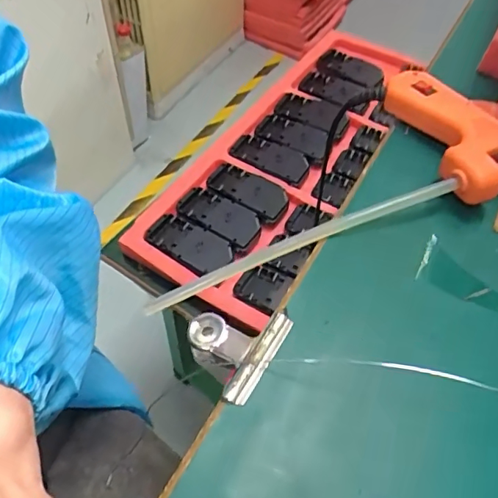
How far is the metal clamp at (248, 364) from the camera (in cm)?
24.7
